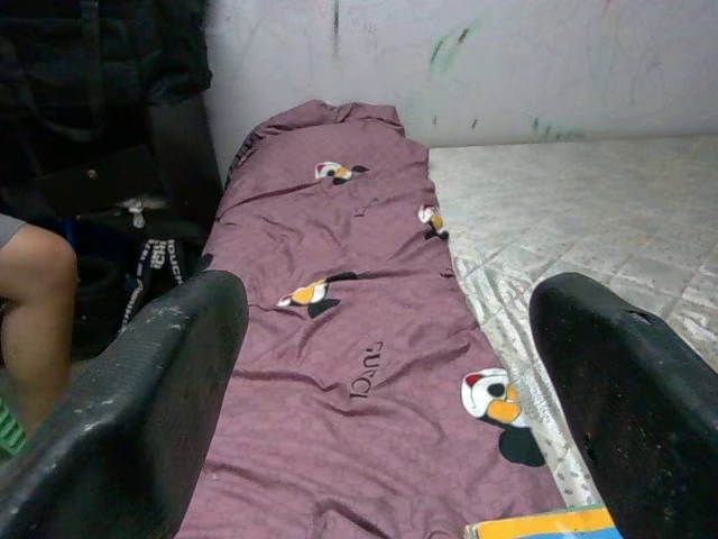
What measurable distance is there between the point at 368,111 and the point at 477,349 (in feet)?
2.887

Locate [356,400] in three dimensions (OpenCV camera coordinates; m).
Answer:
(-0.005, 0.156, 0.537)

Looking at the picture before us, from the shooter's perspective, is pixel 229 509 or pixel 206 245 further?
pixel 206 245

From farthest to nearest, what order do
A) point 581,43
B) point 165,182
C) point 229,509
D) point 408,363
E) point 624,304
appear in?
point 581,43, point 165,182, point 408,363, point 229,509, point 624,304

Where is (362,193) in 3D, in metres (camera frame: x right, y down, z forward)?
(0.006, -0.165, 1.023)

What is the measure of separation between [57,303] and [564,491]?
0.889 metres

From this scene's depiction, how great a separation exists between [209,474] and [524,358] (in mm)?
416

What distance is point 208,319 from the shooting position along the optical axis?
3.10 inches

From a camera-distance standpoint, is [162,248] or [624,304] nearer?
[624,304]

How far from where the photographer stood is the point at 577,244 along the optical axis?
0.858 metres

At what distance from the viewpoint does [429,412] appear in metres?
0.523

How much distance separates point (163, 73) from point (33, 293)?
49.6cm

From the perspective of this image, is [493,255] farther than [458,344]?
Yes

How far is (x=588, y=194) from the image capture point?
1.040m

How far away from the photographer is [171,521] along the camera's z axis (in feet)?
0.226

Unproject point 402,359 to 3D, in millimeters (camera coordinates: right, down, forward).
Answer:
(53, 117, 578)

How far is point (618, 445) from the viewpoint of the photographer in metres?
0.071

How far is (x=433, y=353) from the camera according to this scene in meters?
0.587

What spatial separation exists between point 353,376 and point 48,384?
2.260ft

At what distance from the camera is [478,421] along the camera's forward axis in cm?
51.2

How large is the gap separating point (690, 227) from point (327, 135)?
84.8 centimetres

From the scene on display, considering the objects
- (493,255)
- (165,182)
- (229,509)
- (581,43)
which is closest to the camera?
(229,509)

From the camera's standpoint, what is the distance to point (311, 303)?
703 mm
